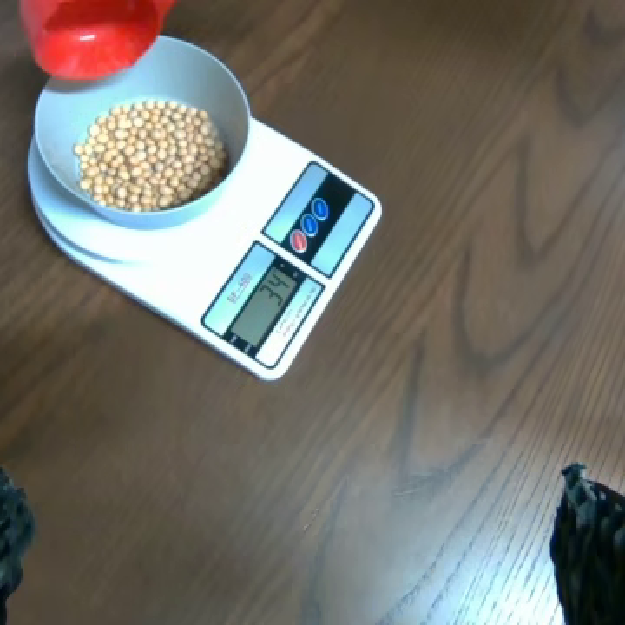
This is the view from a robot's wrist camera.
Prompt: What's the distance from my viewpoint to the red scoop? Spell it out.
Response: twenty-eight centimetres

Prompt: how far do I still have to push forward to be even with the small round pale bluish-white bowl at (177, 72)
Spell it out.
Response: thirty-one centimetres

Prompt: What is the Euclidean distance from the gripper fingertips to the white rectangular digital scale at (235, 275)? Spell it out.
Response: twenty-eight centimetres

